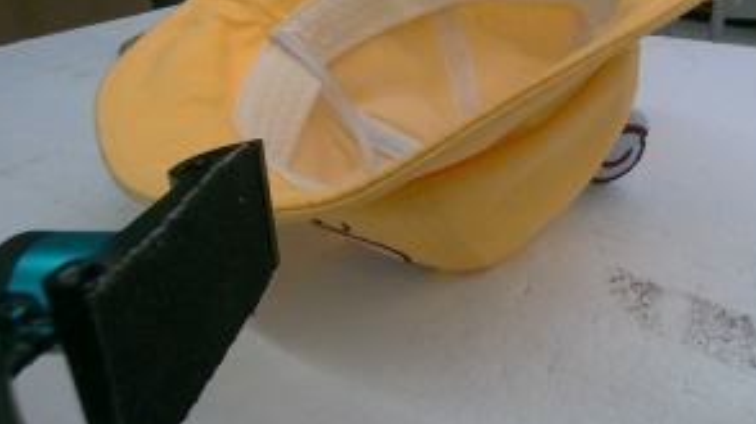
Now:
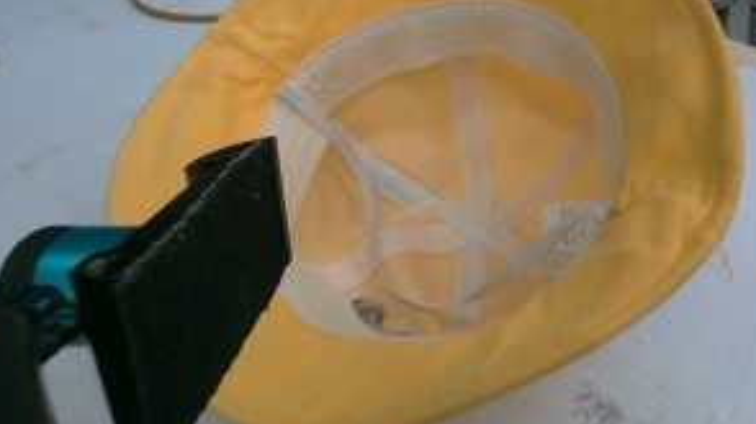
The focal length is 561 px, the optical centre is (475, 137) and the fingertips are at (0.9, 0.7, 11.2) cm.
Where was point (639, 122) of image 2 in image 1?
out of view
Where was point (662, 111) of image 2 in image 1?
out of view
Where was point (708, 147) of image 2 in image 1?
out of view
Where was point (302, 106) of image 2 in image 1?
[294, 48]
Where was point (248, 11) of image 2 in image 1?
out of view
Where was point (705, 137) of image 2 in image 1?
out of view
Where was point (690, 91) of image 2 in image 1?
out of view
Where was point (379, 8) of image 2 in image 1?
out of view
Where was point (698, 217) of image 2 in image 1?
out of view
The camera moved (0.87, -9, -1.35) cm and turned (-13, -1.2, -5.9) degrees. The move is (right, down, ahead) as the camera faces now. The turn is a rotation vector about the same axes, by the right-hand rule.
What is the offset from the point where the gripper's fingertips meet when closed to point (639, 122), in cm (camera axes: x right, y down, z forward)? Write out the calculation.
In image 1: out of view, so can't triangulate
Depth by eye ≈ 18.1 cm
Right of the camera = (x - centre x) * depth / focal length = (639 - 475) * 18.1 / 561 = 5.3 cm
Down from the camera = (y - centre y) * depth / focal length = (122 - 137) * 18.1 / 561 = -0.5 cm
Offset = (right, down, depth) - fingertips = (5.3, -0.5, 18.1) - (0.9, 0.7, 11.2) = (4.4, -1.2, 6.9) cm
Between the fingers? no
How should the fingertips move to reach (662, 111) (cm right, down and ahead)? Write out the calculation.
In image 1: out of view, so can't triangulate
Depth by eye ≈ 17.3 cm
Right of the camera = (x - centre x) * depth / focal length = (662 - 475) * 17.3 / 561 = 5.8 cm
Down from the camera = (y - centre y) * depth / focal length = (111 - 137) * 17.3 / 561 = -0.8 cm
Offset = (right, down, depth) - fingertips = (5.8, -0.8, 17.3) - (0.9, 0.7, 11.2) = (4.9, -1.5, 6.1) cm
Between the fingers? no
